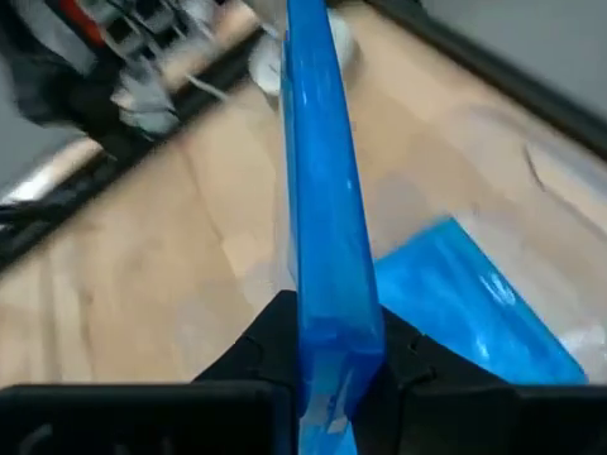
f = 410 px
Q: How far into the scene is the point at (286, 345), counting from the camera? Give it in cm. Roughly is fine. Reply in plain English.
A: It's about 7 centimeters away.
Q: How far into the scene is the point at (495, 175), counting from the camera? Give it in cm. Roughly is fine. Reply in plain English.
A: It's about 36 centimeters away.
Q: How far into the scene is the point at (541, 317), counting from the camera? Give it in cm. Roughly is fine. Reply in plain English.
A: It's about 30 centimeters away.
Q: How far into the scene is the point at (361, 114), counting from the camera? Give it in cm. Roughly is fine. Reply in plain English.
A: It's about 46 centimeters away.
